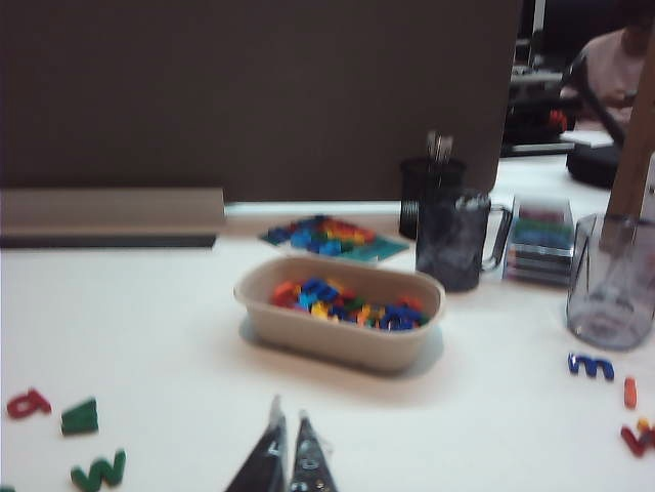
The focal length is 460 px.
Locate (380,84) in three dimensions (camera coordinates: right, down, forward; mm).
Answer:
(67, -227, 664)

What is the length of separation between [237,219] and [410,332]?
43.6 cm

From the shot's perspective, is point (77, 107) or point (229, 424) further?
point (77, 107)

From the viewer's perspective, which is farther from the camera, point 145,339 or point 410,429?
point 145,339

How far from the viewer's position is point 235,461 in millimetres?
308

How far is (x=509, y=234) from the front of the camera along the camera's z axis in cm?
56.5

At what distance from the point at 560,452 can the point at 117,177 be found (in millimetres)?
669

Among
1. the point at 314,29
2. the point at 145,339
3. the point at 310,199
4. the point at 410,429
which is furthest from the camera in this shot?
the point at 310,199

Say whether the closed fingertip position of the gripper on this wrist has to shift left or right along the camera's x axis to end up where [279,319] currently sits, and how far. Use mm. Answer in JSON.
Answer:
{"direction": "left", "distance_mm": 37}

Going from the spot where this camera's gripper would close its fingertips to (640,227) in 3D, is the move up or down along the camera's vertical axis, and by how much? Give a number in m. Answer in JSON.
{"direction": "up", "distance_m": 0.053}

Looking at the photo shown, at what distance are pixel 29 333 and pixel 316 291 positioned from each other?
276 mm

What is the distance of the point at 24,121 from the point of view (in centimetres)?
67.3

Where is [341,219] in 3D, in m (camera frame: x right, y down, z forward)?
(0.012, -0.039, 0.728)

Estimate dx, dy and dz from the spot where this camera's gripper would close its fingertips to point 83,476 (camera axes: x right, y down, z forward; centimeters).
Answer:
(-14.7, 10.7, 19.5)

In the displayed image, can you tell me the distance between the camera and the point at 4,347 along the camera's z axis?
0.422 metres

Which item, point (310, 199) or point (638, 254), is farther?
point (310, 199)

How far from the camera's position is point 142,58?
642mm

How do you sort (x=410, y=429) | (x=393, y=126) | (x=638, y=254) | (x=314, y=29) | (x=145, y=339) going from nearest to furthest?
(x=410, y=429) → (x=638, y=254) → (x=145, y=339) → (x=314, y=29) → (x=393, y=126)

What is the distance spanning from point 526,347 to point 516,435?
11.2cm

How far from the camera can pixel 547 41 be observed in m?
4.181

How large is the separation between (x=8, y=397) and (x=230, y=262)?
0.272m

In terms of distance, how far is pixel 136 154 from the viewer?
697 millimetres

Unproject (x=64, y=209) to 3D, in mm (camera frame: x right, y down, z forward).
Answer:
(-396, -51, 690)

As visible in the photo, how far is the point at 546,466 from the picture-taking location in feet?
0.998

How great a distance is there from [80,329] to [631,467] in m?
0.467

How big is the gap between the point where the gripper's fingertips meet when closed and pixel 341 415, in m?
0.267

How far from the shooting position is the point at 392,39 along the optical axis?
0.639 m
